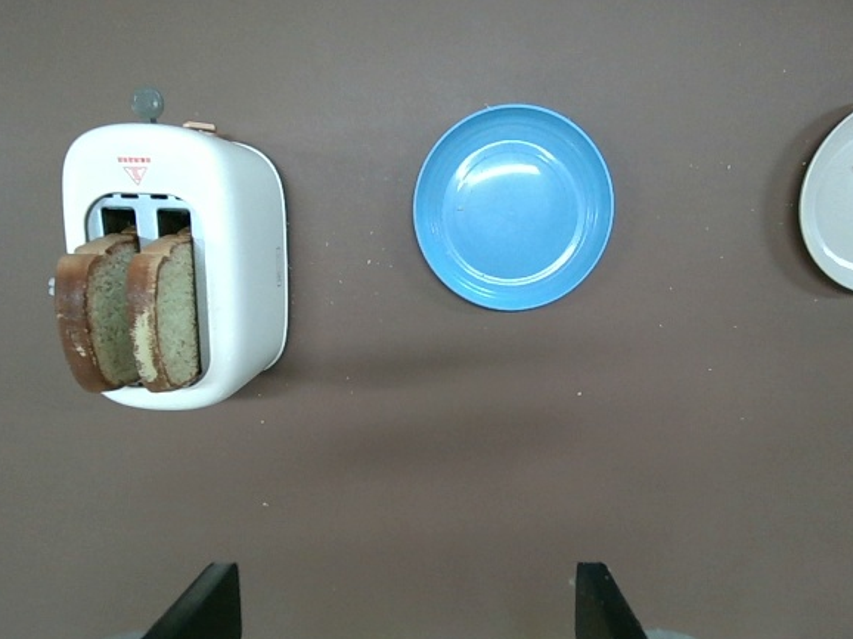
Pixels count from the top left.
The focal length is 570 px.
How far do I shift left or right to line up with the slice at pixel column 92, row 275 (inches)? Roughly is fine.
Left: 9 inches

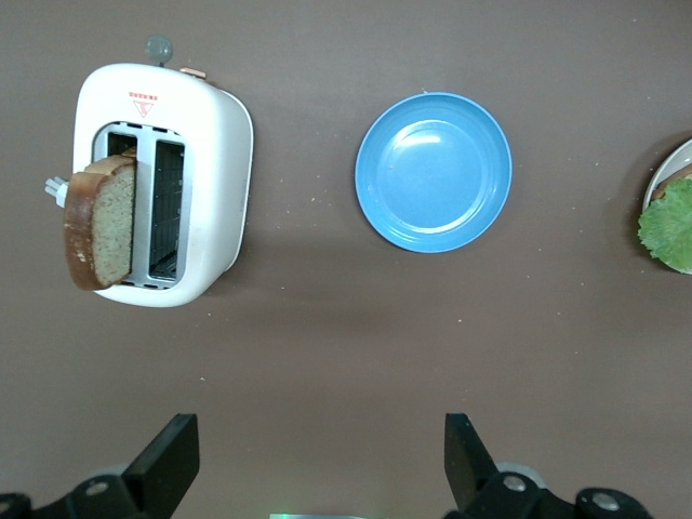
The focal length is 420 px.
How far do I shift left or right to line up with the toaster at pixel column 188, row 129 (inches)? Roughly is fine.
Left: 5 inches

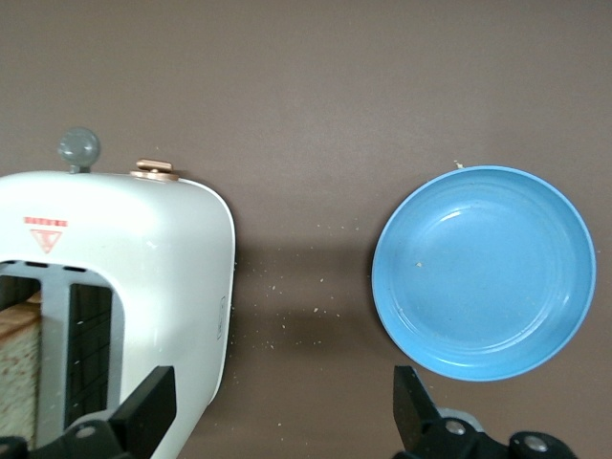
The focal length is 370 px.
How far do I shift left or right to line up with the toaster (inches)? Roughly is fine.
Left: 4 inches

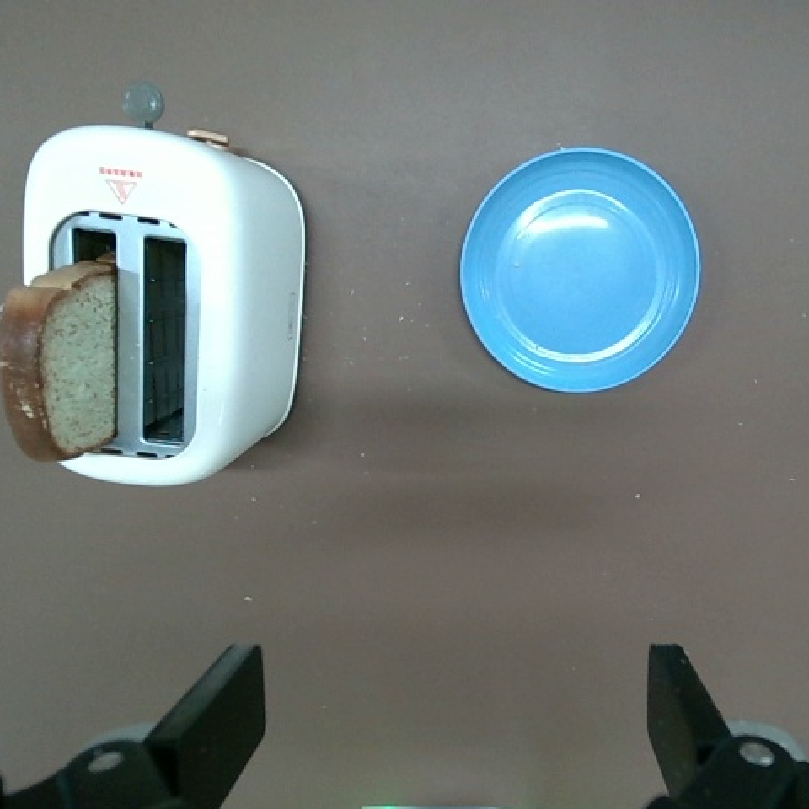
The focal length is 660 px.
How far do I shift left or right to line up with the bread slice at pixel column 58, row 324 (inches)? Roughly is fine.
Left: 9 inches

